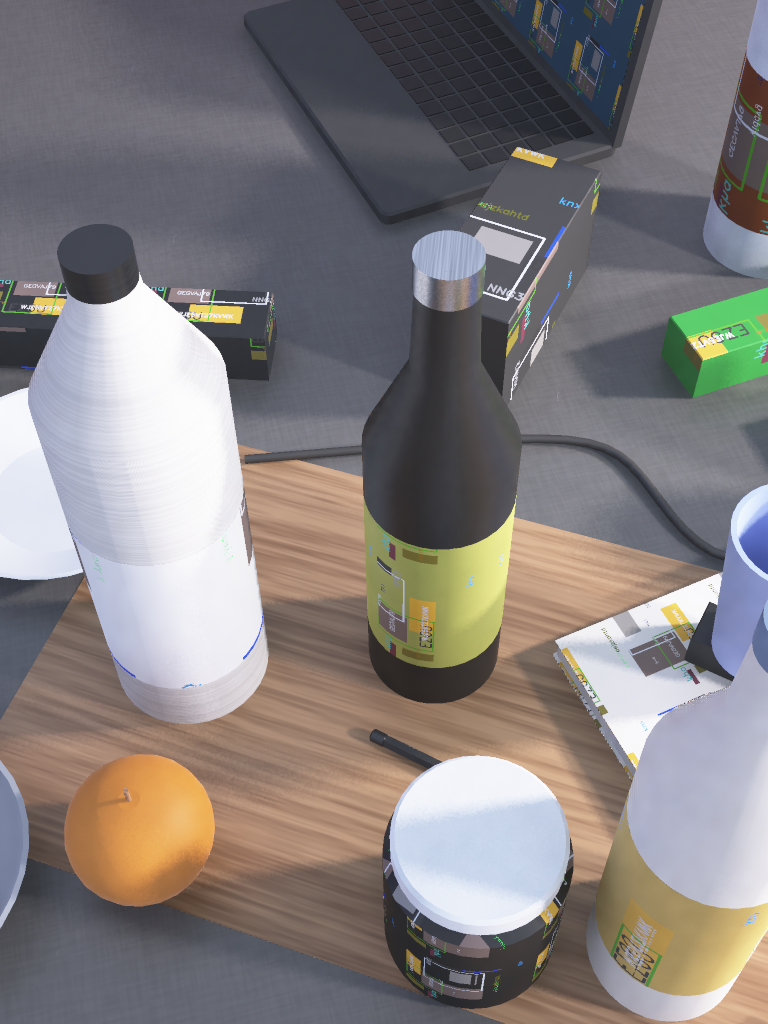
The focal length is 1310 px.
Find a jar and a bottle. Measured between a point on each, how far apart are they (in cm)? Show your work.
Jar: at (475, 880), depth ≈ 56.6 cm
Bottle: at (150, 485), depth ≈ 56.9 cm
Offset in the image plane ≈ 22.2 cm
Depth offset = 56.9 − 56.6 = 0.3 cm
Distance = √(offset in the image plane² + depth offset²) = √(22.2² + 0.3²) = 22.2 cm
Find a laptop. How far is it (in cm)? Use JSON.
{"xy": [456, 86], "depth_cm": 108.1}
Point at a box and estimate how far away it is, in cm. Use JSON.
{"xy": [530, 256], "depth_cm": 84.2}
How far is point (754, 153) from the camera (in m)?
0.885
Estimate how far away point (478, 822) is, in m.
0.582
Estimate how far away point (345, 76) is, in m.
1.093
